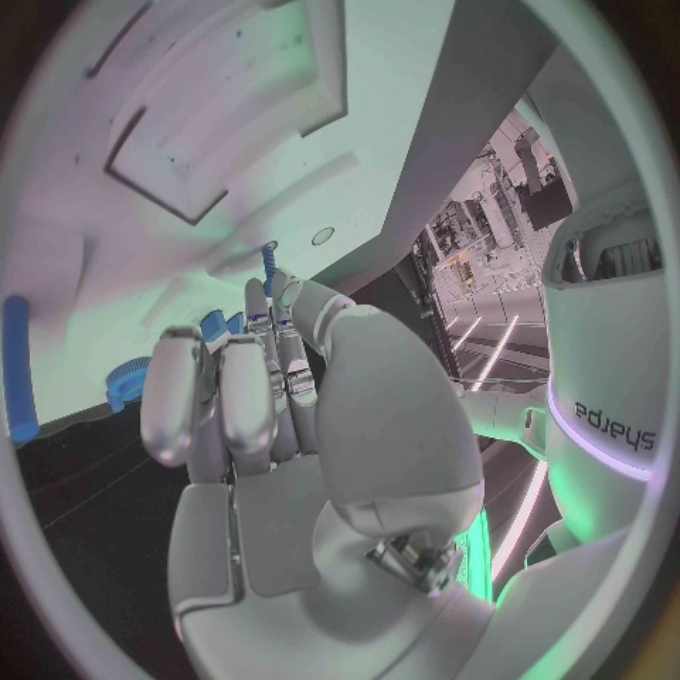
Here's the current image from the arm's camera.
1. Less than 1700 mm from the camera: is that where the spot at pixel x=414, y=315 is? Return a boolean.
true
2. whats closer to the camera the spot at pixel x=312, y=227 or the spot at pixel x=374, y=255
the spot at pixel x=312, y=227
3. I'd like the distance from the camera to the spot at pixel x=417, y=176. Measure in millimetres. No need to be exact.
~159 mm
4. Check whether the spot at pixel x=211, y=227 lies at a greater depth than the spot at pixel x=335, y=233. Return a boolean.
false
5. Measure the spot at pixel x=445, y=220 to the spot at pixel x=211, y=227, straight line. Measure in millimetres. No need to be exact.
~3687 mm
